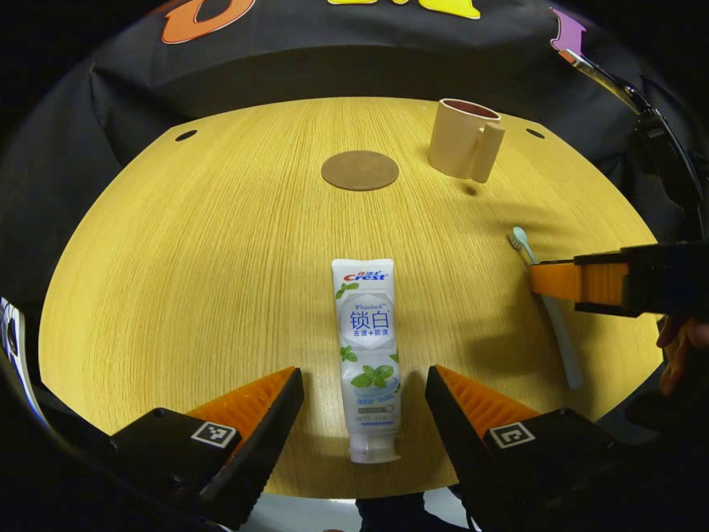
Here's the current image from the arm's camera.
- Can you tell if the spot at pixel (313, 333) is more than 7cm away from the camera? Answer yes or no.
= Yes
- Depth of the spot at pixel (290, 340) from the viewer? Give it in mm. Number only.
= 158
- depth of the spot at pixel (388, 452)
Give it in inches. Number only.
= 4.1
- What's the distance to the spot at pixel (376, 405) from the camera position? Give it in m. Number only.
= 0.114
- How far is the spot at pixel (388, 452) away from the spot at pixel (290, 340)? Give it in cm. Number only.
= 10.3
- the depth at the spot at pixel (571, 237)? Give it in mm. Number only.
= 220
